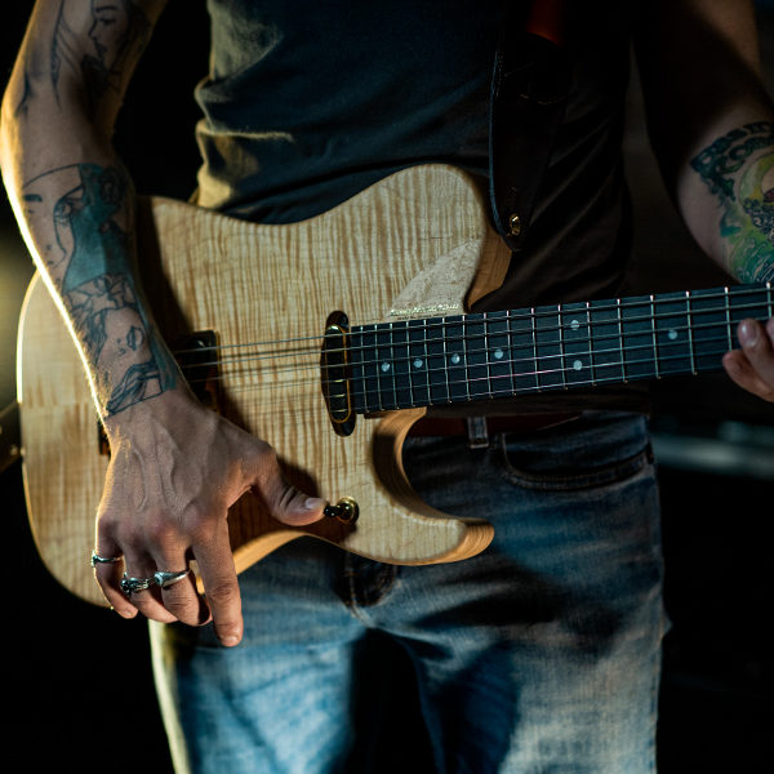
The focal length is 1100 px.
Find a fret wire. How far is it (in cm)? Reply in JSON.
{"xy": [486, 351], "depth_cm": 73.2}
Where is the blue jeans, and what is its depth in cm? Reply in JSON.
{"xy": [458, 626], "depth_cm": 81.5}
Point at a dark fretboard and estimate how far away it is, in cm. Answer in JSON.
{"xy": [547, 347], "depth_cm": 71.4}
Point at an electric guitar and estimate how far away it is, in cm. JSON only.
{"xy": [343, 361], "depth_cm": 77.5}
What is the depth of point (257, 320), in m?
0.817
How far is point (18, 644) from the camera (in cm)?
106.3
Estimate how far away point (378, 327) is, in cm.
76.4
